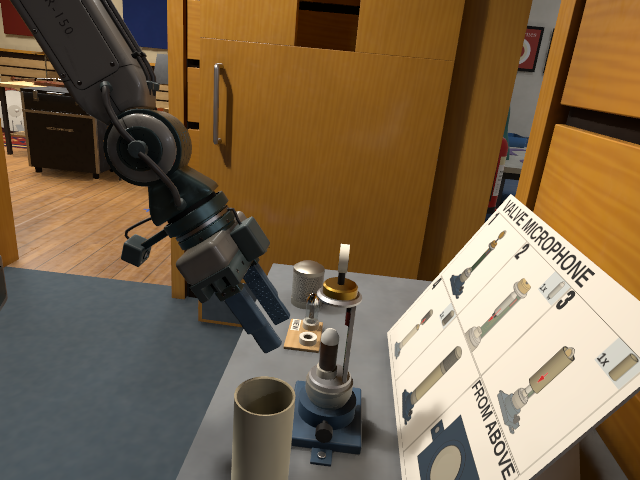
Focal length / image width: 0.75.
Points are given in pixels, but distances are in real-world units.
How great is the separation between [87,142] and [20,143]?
204.2cm

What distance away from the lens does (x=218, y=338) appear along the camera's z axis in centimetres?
225.7

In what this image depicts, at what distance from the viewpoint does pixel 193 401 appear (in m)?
1.834

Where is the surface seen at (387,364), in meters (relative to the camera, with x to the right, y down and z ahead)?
(0.104, 0.191, 0.740)

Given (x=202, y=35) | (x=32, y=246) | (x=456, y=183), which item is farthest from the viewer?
(x=32, y=246)

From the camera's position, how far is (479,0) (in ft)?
6.003

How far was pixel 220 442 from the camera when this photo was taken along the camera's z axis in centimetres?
56.1

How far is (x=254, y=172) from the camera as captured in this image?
2082 millimetres

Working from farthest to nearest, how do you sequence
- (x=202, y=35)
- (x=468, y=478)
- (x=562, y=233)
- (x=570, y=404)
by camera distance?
(x=202, y=35) → (x=562, y=233) → (x=468, y=478) → (x=570, y=404)

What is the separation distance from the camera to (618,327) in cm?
39.3

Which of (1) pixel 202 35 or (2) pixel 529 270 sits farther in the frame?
(1) pixel 202 35

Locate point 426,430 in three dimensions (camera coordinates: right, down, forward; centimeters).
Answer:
(12.0, 21.4, 54.3)

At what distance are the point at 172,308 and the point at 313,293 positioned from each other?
1.861 metres

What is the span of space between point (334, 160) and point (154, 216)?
5.285 ft

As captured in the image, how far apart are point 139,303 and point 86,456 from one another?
103.8cm

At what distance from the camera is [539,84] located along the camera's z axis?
434.2 centimetres

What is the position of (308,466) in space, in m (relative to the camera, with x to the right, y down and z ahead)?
(-0.013, 0.253, 0.539)

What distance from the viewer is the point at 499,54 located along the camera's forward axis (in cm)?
188.6

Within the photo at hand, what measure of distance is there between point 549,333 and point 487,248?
0.772ft

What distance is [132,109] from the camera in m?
0.438

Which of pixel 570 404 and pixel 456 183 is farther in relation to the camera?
pixel 456 183

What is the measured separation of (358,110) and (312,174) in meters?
0.326

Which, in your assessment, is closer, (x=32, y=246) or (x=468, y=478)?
(x=468, y=478)
